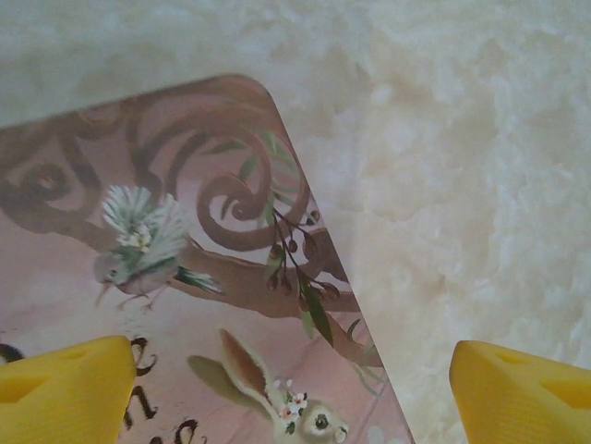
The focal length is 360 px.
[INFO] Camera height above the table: 8.0 inches.
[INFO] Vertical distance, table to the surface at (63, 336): 3.3 inches.
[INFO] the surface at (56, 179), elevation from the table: 3.4 inches.
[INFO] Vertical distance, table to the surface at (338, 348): 3.4 inches.
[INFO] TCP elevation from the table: 4.3 inches.
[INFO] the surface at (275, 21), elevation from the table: 0.0 inches.
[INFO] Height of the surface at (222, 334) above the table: 3.4 inches.
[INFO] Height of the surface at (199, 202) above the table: 3.4 inches.
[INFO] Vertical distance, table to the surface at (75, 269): 3.4 inches.
